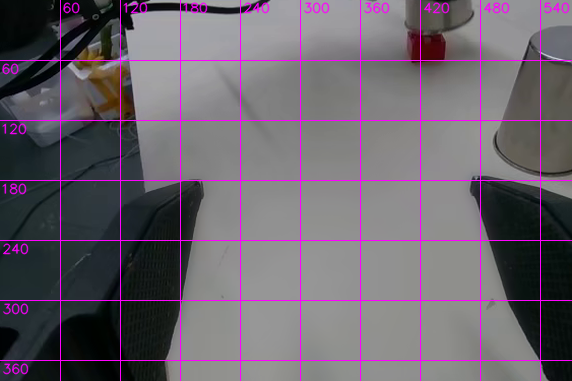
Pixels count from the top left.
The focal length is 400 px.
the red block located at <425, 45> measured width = 23 millimetres
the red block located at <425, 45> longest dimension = 33 millimetres
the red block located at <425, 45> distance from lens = 357 millimetres
